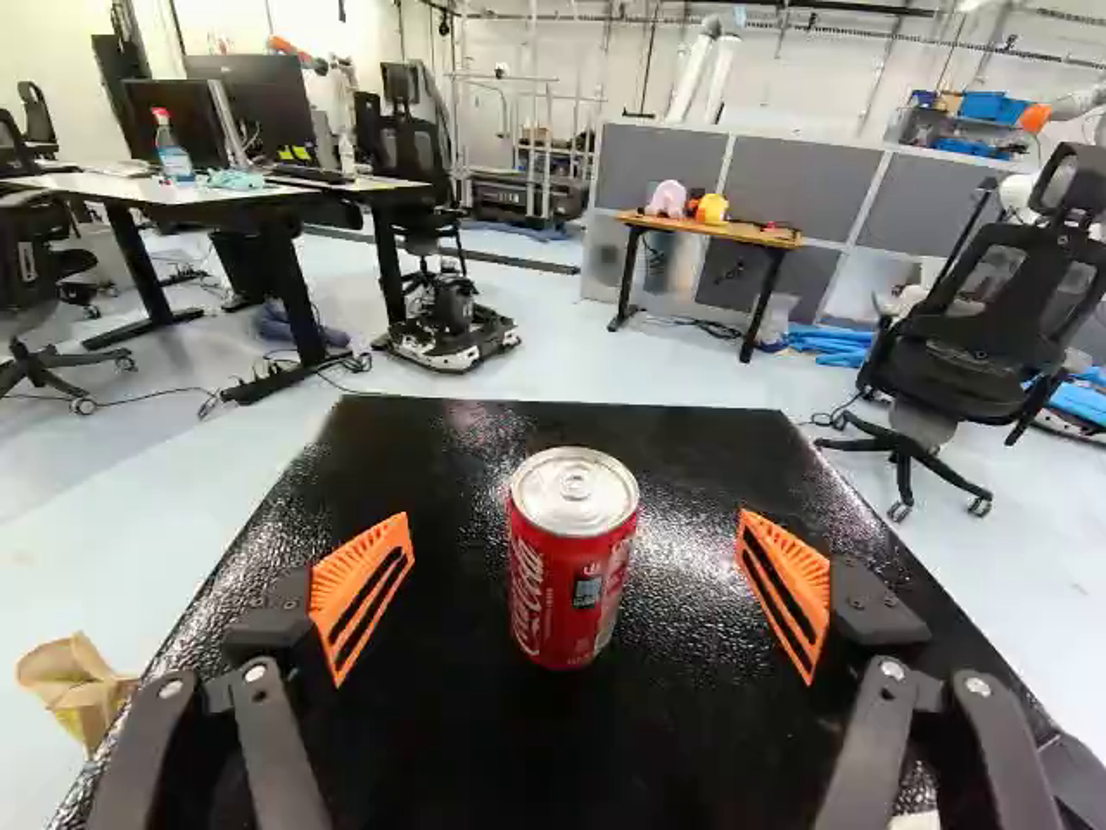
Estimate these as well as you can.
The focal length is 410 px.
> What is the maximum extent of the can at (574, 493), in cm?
11 cm.
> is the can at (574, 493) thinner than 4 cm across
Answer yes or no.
No.
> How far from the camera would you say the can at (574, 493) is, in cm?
18 cm.
